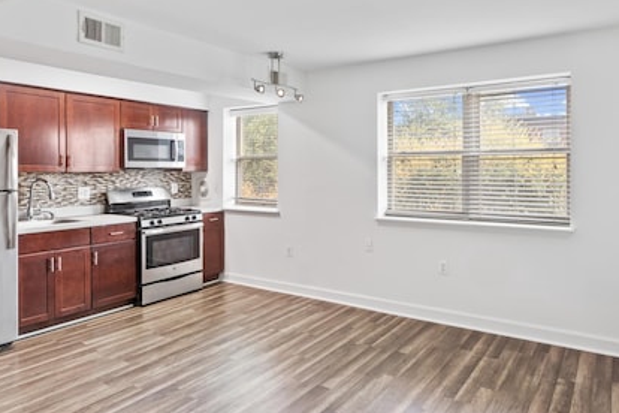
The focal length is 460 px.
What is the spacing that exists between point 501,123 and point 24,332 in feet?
14.6

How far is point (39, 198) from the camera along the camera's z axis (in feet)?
15.6

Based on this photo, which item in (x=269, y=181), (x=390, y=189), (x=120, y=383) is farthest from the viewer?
(x=269, y=181)

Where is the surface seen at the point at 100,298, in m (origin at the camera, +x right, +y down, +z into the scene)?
(-1.97, 0.87, 4.63)

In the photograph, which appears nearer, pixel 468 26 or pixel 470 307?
pixel 468 26

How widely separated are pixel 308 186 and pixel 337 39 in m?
1.82

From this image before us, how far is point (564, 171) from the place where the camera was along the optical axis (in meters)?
3.57

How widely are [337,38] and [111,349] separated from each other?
3040mm

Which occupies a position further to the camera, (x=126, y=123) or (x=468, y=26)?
(x=126, y=123)

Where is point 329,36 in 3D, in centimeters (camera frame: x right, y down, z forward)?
(17, -137, 361)

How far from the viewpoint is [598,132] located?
131 inches

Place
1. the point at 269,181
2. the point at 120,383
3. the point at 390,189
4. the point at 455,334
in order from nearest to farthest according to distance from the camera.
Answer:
1. the point at 120,383
2. the point at 455,334
3. the point at 390,189
4. the point at 269,181

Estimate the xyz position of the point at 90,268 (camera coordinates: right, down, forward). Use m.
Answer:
(-2.03, 0.57, 4.54)

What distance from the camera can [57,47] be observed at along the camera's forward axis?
3004 millimetres

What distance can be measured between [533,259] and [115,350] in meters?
3.41

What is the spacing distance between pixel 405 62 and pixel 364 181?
1.25 meters

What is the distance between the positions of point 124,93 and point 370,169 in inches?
107

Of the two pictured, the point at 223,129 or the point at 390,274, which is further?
the point at 223,129

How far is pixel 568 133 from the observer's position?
350 cm

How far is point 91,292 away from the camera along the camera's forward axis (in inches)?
179

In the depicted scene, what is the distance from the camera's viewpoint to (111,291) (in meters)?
4.72

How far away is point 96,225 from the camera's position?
456cm

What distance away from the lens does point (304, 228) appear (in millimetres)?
5179
